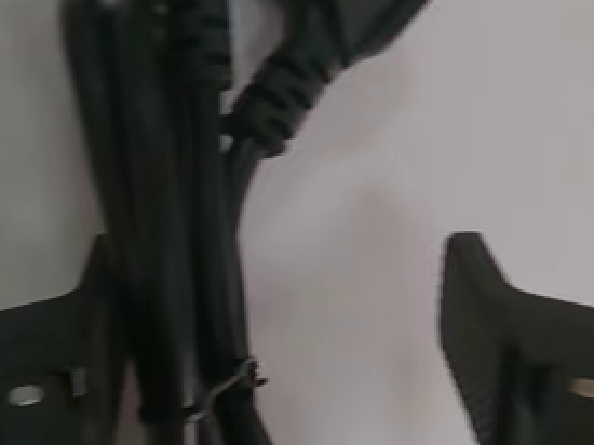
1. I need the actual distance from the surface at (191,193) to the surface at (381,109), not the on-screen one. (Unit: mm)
Around 50 mm.
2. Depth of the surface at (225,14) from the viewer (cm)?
15.0 cm.
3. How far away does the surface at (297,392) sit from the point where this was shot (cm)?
Estimated at 17.0 cm.
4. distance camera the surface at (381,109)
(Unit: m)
About 0.183 m.
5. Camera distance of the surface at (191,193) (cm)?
It's 14.9 cm away.
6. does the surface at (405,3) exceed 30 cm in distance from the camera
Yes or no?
No.
